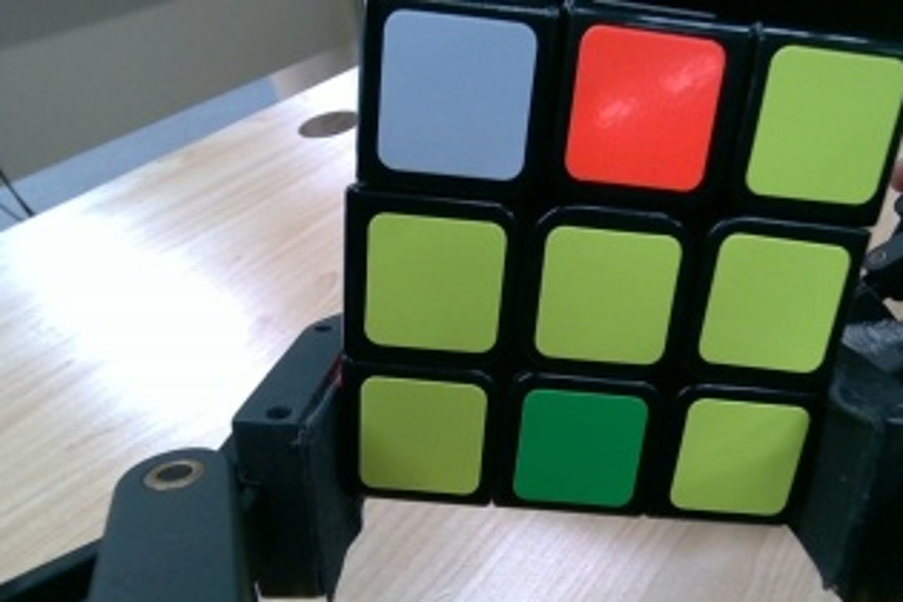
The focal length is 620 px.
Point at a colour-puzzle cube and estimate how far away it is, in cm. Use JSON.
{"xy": [626, 156], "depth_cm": 7.0}
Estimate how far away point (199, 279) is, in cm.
33.3
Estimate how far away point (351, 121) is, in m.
0.47
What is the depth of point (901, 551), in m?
0.07
